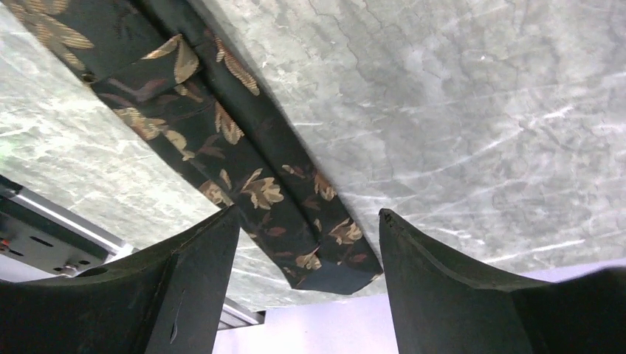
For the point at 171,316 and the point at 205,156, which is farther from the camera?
the point at 205,156

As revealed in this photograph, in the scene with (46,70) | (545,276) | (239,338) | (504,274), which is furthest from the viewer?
(239,338)

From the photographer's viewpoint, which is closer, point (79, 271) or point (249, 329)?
point (79, 271)

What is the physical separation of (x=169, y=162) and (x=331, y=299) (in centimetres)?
22.8

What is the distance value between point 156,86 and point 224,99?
2.7 centimetres

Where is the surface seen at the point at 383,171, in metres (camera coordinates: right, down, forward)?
(0.036, -0.002, 0.176)

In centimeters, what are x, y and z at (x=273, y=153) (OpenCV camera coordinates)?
(-2.3, -1.1, 16.1)

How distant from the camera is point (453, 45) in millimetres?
121

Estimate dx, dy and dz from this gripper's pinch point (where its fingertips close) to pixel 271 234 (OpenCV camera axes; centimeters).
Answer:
(-2.5, 1.9, 5.6)

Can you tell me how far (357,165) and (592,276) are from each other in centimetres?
13.9

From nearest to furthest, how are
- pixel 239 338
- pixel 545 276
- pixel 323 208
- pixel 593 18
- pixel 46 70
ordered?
1. pixel 593 18
2. pixel 46 70
3. pixel 323 208
4. pixel 545 276
5. pixel 239 338

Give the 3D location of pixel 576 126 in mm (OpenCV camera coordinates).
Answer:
(120, -23, 147)

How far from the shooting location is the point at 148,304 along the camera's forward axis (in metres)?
0.072

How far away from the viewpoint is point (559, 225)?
207 mm

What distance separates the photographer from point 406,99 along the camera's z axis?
0.463 ft

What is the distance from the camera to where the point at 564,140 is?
0.154 m

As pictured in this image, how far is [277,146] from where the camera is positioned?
158 millimetres

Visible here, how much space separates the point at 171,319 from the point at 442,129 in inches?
5.26

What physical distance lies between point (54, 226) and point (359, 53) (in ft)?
0.813

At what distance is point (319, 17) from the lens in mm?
116

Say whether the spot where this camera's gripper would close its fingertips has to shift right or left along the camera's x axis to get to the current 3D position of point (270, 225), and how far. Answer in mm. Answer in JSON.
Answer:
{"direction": "left", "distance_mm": 24}

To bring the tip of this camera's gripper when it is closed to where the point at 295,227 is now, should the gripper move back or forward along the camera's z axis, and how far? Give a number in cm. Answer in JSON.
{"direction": "forward", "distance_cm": 5.3}

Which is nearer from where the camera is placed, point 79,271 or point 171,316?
point 171,316

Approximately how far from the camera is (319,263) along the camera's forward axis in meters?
0.235

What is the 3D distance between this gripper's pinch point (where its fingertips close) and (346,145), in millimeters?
42

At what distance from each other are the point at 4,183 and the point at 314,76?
8.40 inches

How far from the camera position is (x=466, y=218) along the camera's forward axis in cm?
20.6
